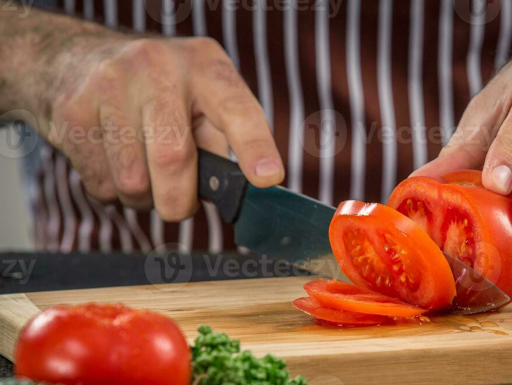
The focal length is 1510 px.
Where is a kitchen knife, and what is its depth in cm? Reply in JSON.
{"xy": [306, 230], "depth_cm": 90.9}
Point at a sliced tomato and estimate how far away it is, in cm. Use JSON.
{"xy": [471, 226], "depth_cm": 82.4}
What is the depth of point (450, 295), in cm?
83.0
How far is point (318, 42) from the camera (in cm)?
116.9
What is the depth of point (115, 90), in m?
0.99
